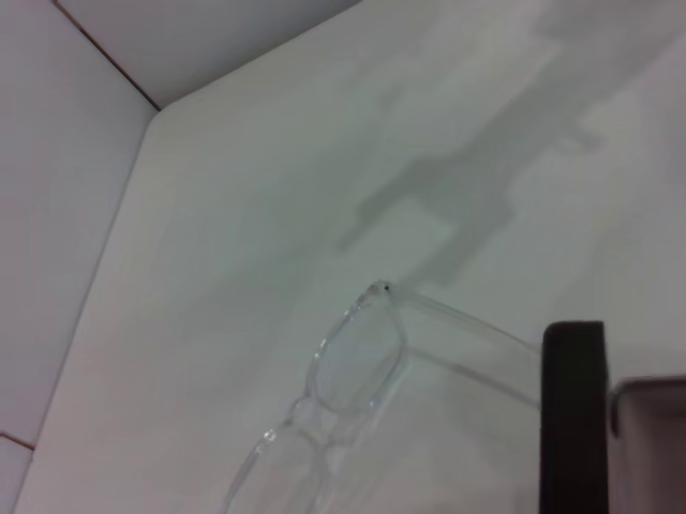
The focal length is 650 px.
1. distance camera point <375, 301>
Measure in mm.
373 millimetres
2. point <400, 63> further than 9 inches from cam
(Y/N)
Y
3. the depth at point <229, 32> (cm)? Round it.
63 centimetres
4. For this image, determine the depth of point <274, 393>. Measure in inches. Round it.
15 inches
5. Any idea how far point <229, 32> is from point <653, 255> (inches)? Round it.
18 inches
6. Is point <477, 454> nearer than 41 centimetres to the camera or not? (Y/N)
Y
